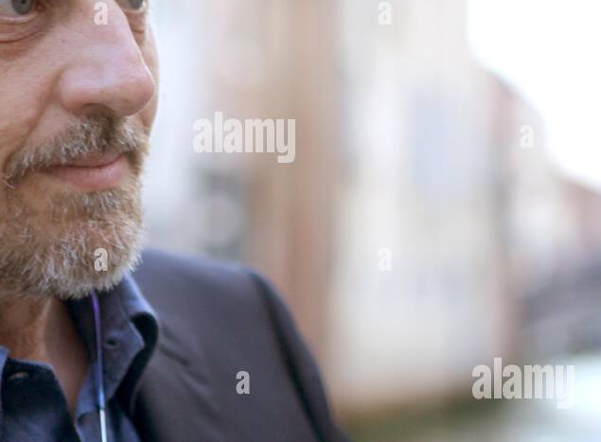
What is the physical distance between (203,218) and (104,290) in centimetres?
1069

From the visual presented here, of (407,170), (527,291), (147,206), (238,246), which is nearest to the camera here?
(147,206)

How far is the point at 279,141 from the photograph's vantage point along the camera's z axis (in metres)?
11.6

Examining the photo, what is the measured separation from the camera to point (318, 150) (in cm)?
1405

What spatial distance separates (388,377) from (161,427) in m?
17.3

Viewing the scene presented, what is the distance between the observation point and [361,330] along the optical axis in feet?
55.9

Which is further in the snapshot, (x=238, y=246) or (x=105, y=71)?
(x=238, y=246)

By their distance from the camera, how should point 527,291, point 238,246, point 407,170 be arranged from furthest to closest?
point 527,291 > point 407,170 > point 238,246

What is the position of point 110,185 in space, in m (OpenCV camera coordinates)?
(-0.25, -0.05, 1.43)

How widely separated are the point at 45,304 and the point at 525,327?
28.7 meters

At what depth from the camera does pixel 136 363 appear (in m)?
1.57

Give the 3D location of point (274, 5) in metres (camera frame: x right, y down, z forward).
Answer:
(-0.32, -2.66, 13.67)

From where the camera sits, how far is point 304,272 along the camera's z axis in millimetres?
13793

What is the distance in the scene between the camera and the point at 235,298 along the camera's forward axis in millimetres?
1838

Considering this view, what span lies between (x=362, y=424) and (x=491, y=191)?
957 centimetres

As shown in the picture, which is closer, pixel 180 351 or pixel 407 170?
pixel 180 351

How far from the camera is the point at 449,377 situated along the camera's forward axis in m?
22.0

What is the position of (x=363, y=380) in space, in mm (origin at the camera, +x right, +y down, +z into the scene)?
(979, 2482, 17499)

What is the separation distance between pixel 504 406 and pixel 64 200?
1122 inches

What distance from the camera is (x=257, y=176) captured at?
44.2ft

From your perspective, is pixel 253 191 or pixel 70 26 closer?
pixel 70 26

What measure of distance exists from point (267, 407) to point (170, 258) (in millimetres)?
316

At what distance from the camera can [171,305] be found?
179cm
